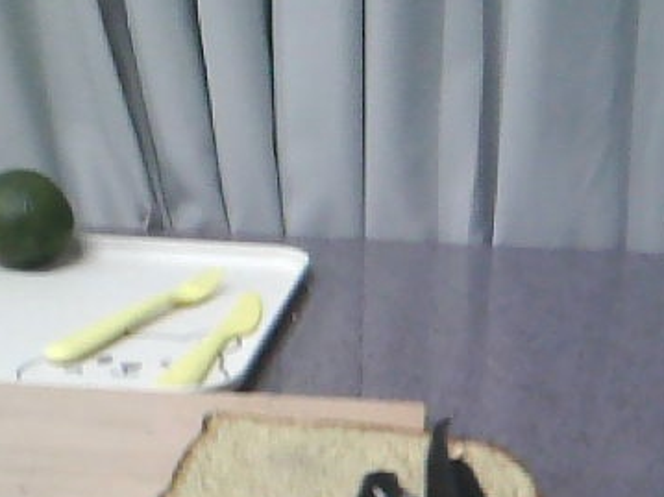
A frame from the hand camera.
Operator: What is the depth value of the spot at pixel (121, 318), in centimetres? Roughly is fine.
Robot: I'd estimate 58 centimetres.
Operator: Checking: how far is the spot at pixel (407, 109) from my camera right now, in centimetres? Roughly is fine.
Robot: Around 77 centimetres.
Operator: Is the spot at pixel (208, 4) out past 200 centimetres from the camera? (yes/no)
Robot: No
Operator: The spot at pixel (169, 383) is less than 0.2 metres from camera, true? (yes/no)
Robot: No
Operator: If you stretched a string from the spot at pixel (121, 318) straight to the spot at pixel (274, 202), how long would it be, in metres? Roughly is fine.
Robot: 0.27 metres
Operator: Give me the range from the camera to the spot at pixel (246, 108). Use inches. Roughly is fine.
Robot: Depth: 31 inches.
